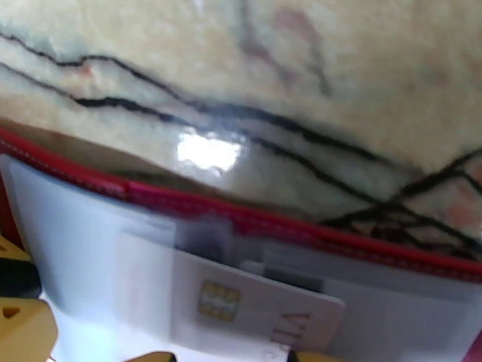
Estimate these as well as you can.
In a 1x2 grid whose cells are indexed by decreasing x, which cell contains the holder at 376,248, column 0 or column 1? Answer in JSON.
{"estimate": "column 0"}
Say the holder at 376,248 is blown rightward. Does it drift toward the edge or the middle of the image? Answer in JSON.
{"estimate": "the edge"}
